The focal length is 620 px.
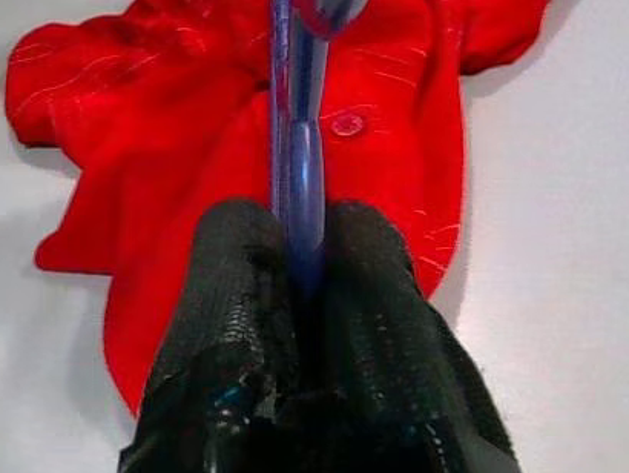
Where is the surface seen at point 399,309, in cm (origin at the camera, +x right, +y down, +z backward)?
(0.9, 0.8, -7.0)

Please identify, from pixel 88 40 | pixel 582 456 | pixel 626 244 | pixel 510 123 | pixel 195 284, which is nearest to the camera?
pixel 195 284

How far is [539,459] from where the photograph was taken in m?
0.170

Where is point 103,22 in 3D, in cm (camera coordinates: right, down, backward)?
(-13.4, -13.5, -37.1)

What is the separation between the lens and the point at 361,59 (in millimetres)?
251

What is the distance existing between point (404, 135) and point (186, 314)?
6.81 inches

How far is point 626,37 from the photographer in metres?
0.302

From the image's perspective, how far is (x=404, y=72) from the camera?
0.254 m

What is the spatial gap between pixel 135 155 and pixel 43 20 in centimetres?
26.3

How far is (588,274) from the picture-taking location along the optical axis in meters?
0.209

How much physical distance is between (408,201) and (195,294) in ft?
0.495

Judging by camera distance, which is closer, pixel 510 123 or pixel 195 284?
pixel 195 284

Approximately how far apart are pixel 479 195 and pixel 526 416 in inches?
3.64

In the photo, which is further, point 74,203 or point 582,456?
point 74,203

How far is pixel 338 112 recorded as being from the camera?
22.5 centimetres

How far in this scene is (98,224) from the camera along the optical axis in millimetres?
262

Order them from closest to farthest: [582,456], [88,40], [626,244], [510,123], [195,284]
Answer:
1. [195,284]
2. [582,456]
3. [626,244]
4. [510,123]
5. [88,40]

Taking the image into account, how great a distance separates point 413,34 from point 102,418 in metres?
0.198

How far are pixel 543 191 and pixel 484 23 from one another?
0.105m

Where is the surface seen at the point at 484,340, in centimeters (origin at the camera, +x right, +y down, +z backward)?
(5.1, 3.1, -19.8)

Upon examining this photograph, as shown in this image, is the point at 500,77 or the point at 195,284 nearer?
the point at 195,284

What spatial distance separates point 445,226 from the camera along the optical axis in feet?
0.725

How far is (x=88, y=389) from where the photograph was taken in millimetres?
211
